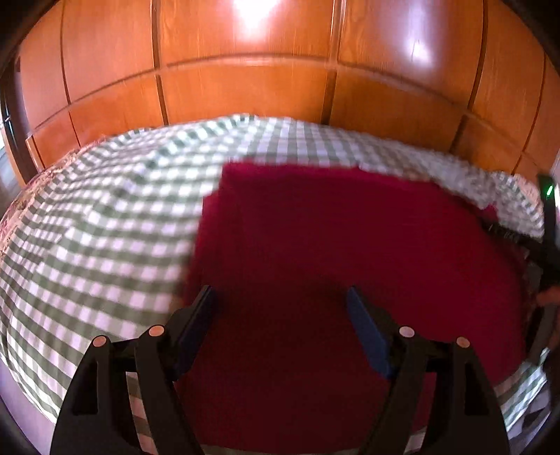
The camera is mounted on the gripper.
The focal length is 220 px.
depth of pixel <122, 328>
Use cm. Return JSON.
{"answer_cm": 12.2}
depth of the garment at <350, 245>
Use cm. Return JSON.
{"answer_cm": 17.0}
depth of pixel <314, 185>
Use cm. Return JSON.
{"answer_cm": 21.4}
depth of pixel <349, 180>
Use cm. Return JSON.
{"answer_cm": 22.4}
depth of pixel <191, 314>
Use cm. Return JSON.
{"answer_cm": 8.8}
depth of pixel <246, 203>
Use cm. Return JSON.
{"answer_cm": 19.4}
